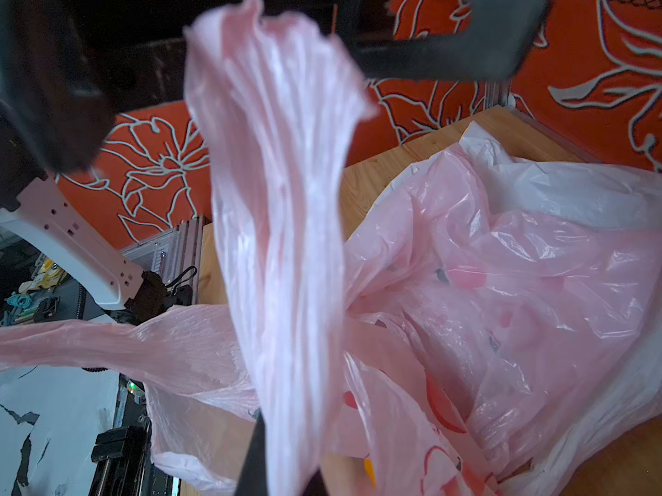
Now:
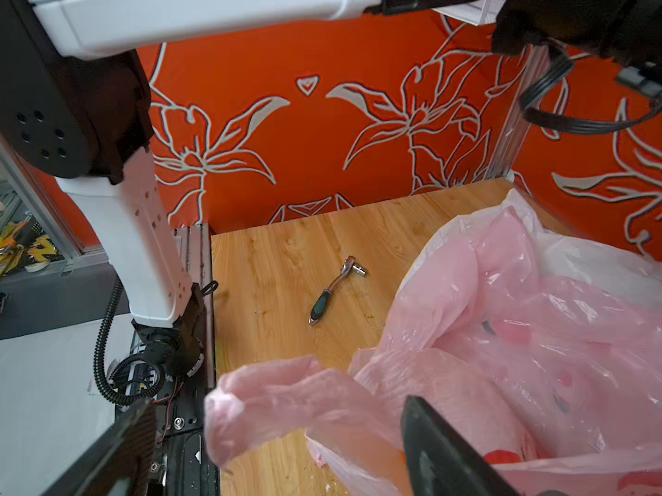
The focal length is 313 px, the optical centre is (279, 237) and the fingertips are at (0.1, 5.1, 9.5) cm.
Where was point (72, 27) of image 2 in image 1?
out of view
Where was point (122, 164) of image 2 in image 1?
[16, 195]
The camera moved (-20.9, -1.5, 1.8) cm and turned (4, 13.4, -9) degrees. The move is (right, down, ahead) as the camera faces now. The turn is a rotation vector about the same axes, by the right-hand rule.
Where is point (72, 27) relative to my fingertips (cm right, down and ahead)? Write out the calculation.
In image 1: out of view, so can't triangulate
Depth ≈ 17.6 cm
Right of the camera ≈ -11.7 cm
Down from the camera ≈ -11.1 cm
From the fingertips = (right, down, depth) − fingertips = (-11.7, -11.1, 17.6) − (0.1, 5.1, 9.5) = (-11.8, -16.2, 8.1) cm
Would closing now pinch that exact spot? no
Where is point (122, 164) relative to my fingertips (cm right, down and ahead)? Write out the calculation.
In image 1: (16, 195)
Lens distortion: small
Without the rotation = (16, 195) rotated by (-4, -13.4, 9) degrees = (-125, 151)
Shift in x = -125 − 122 = -247 px
Pixels from centre = -125 − 279 = -404 px
Depth = (focal length × move right − pixels from centre × move ahead) / shift = (313 × (-20.9) − (-404) × 1.8) / (-247) = (-6541.7 − (-727.2)) / (-247) = -5814.5 / (-247) = 23.5 cm
Right of the camera ≈ -11.8 cm
Down from the camera ≈ -5.1 cm
From the fingertips = (right, down, depth) − fingertips = (-11.8, -5.1, 23.5) − (0.1, 5.1, 9.5) = (-11.9, -10.2, 14.0) cm
Would closing now pinch that exact spot? no
